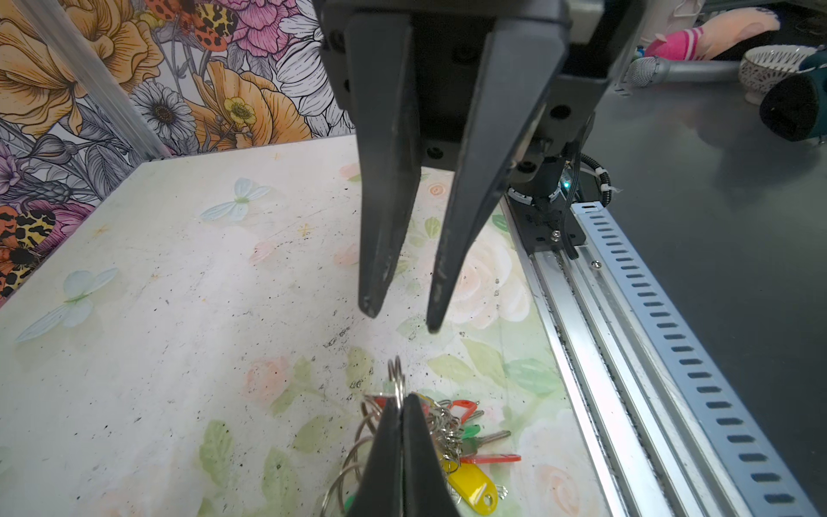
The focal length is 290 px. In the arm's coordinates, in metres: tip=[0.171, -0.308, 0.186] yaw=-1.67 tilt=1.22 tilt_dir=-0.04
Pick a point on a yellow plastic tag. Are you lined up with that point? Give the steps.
Yellow plastic tag: pixel (475, 487)
Going straight down, the gripper lands at: (436, 486)
Error right in the picture ≈ 0.029 m
Error up in the picture ≈ -0.002 m
Picture right, in the arm's axes = (cos(yaw), sin(yaw)) = (cos(-1.67), sin(-1.67)) = (-0.099, -0.995)
Picture up, in the arm's axes = (-sin(yaw), cos(yaw)) = (0.995, -0.099)
Move = error right × picture right + error up × picture up = 0.029 × (-0.099, -0.995) + (-0.002) × (0.995, -0.099) = (-0.005, -0.029) m
Target = tip + move = (0.171, -0.308) + (-0.005, -0.029) = (0.166, -0.337) m
Length of the move = √((-0.005)² + (-0.029)²) = 0.029 m
Lined up (within 0.02 m)? 0.029 ≥ 0.02, so no
